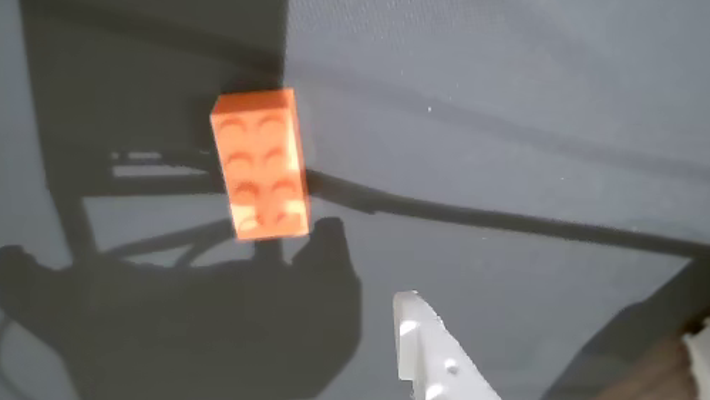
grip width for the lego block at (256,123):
1.8 centimeters
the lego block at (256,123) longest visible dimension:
3.3 centimeters
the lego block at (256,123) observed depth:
10.5 centimeters
